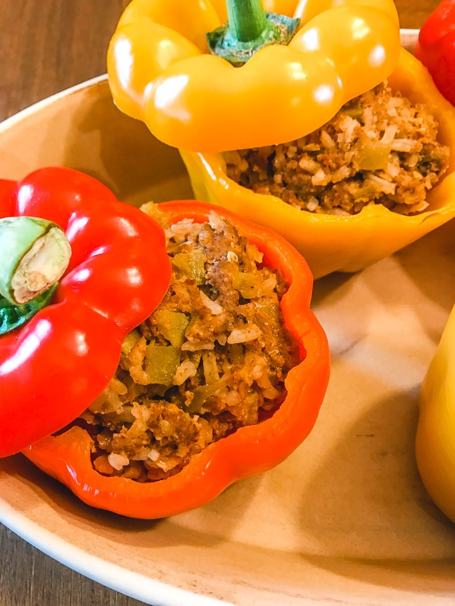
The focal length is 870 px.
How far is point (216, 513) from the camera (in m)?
0.26
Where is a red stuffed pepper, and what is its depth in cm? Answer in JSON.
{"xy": [236, 441], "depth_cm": 22.6}
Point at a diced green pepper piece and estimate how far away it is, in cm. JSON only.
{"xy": [161, 363], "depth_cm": 22.5}
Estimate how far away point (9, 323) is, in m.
0.21
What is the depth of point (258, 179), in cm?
27.5
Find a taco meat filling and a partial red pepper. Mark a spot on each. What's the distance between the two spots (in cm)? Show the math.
Taco meat filling: pixel (196, 359), depth ≈ 22.9 cm
Partial red pepper: pixel (237, 443), depth ≈ 22.6 cm
Difference across the image ≈ 2.4 cm
Depth difference = 22.9 - 22.6 = 0.3 cm
Total distance = √(difference across the image² + depth difference²) = √(2.4² + 0.3²) = 2.4 cm
